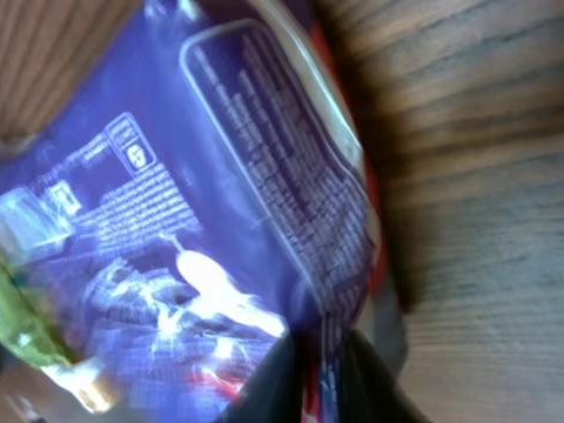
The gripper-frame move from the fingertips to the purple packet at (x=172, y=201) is 3.5 cm to the left, 3.6 cm up and 1.0 cm forward.
